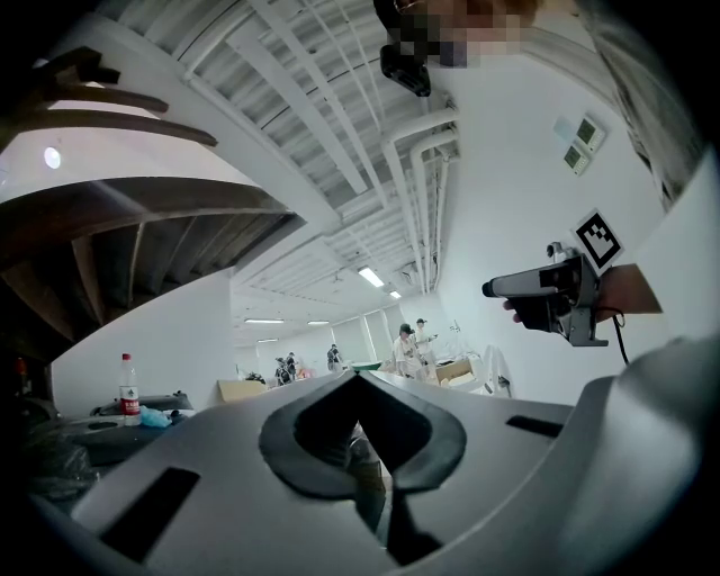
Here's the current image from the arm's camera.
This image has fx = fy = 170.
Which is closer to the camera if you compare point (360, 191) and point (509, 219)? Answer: point (509, 219)
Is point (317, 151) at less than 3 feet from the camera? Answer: no
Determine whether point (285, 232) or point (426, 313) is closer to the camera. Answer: point (285, 232)
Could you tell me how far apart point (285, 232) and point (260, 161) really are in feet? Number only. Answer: 2.7
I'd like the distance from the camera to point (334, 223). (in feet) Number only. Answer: 5.2
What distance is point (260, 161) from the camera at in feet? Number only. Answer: 2.7
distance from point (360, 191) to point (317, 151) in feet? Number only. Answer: 1.5
